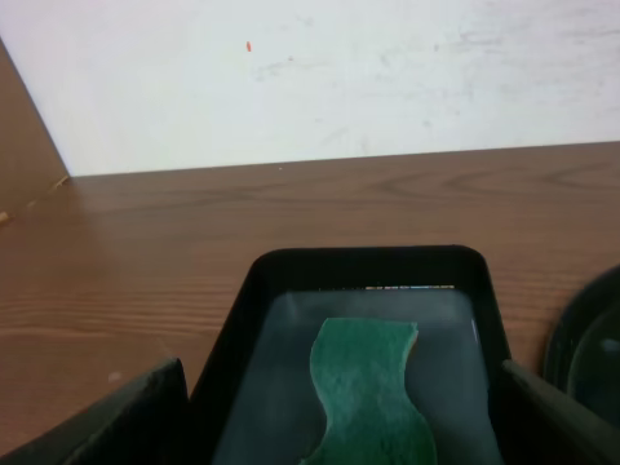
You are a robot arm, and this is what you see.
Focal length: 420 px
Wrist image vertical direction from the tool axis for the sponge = down
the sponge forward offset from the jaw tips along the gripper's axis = 8.1 cm
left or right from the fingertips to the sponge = right
